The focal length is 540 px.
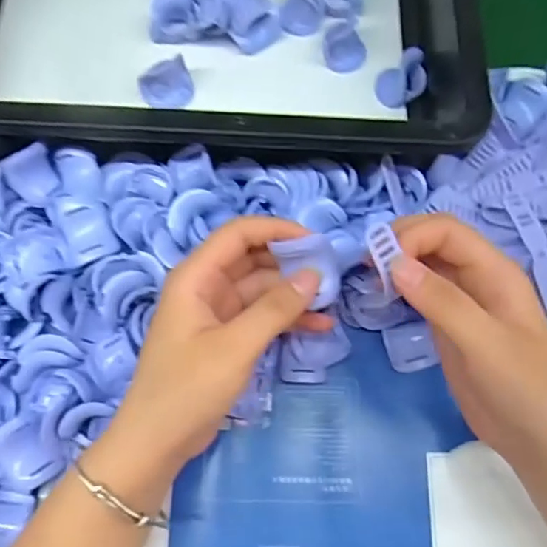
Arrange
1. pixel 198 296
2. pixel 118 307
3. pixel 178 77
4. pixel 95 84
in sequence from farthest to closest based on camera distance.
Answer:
pixel 95 84
pixel 178 77
pixel 118 307
pixel 198 296

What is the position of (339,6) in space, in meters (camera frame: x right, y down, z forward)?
(0.051, -0.204, 0.409)

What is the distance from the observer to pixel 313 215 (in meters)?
0.333

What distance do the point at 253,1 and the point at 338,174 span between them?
157 mm

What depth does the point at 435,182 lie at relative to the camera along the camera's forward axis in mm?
362

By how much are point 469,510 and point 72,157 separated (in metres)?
0.318

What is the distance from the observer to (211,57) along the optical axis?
1.354 ft

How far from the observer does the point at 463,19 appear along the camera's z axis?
331 mm

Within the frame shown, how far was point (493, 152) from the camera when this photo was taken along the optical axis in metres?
0.373

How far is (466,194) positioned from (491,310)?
13.4 cm

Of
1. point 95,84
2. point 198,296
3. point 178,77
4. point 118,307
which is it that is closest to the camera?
point 198,296

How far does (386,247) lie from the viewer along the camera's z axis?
0.801 feet

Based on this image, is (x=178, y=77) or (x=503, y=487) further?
(x=178, y=77)

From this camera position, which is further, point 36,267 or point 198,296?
point 36,267

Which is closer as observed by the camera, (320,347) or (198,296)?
(198,296)

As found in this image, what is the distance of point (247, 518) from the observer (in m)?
0.326

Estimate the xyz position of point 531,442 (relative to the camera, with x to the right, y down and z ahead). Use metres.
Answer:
(0.120, 0.078, 0.248)

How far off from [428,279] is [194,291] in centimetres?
10.7

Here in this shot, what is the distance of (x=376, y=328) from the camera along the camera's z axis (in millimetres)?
335

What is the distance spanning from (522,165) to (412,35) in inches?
5.24

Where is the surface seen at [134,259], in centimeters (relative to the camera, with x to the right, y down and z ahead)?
(-8.3, -0.8, 32.0)

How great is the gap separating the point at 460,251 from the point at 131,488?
18.8 centimetres

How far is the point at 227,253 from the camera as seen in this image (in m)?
0.260
